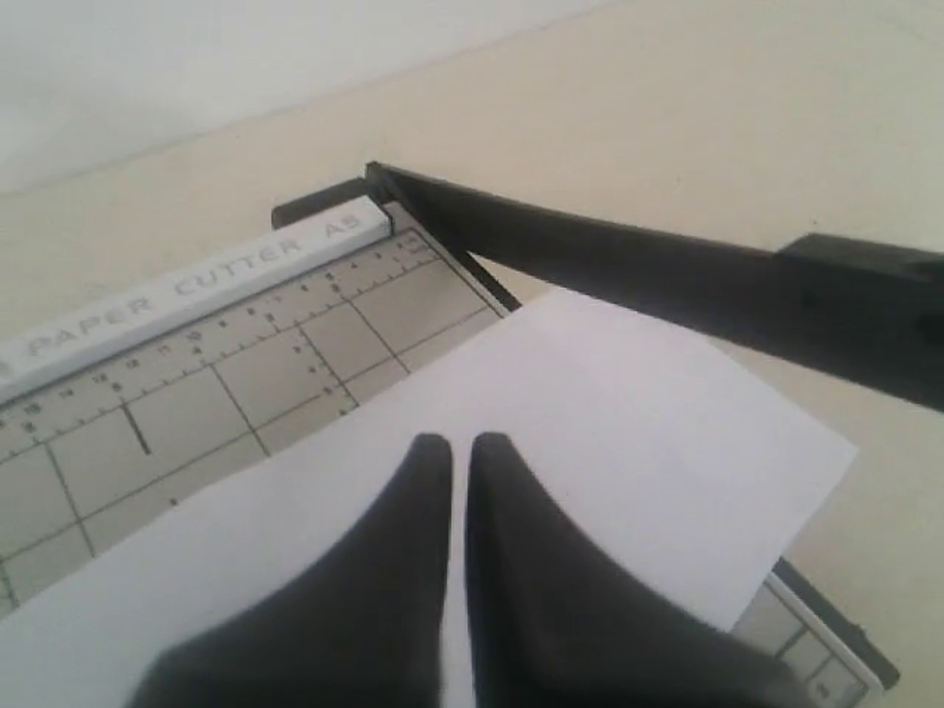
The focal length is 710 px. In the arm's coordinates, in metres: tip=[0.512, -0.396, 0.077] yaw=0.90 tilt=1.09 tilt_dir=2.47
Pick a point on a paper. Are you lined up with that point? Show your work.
Paper: at (676, 457)
Spot straight below the gripper: (447, 636)
Gap right in the picture ≈ 0.068 m
Gap up in the picture ≈ 0.051 m
Picture right, in the arm's axes = (cos(yaw), sin(yaw)) = (cos(0.90), sin(0.90)) = (0.622, 0.783)
Picture up, in the arm's axes = (-sin(yaw), cos(yaw)) = (-0.783, 0.622)
Move = gap right · picture right + gap up · picture up = 0.068 · (0.622, 0.783) + 0.051 · (-0.783, 0.622) = (0.002, 0.085) m
Goal = tip + move = (0.512, -0.396) + (0.002, 0.085) = (0.514, -0.311) m
Distance to move = √(0.002² + 0.085²) = 0.085 m
Lined up (within 0.02 m)? 0.085 ≥ 0.02, so no
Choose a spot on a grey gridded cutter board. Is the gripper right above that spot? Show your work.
Grey gridded cutter board: at (109, 446)
Spot straight below the gripper: (447, 636)
Gap right in the picture ≈ -0.099 m
Gap up in the picture ≈ 0.052 m
Picture right, in the arm's axes = (cos(yaw), sin(yaw)) = (cos(0.90), sin(0.90)) = (0.622, 0.783)
Picture up, in the arm's axes = (-sin(yaw), cos(yaw)) = (-0.783, 0.622)
Move = gap right · picture right + gap up · picture up = -0.099 · (0.622, 0.783) + 0.052 · (-0.783, 0.622) = (-0.102, -0.045) m
Goal = tip + move = (0.512, -0.396) + (-0.102, -0.045) = (0.410, -0.441) m
Distance to move = √((-0.102)² + (-0.045)²) = 0.111 m
Lined up (within 0.02 m)? 0.111 ≥ 0.02, so no
